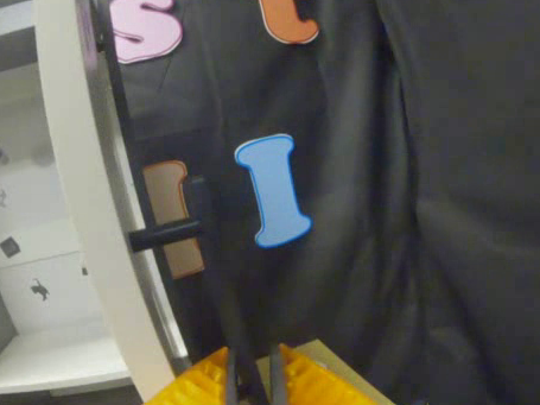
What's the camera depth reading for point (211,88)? Around 896 mm.
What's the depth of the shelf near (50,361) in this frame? Around 501 mm.
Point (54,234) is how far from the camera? Around 673 mm.
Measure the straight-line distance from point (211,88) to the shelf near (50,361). Around 756 mm.
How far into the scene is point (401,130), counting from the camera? Around 1060 mm.
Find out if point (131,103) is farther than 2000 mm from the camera No.
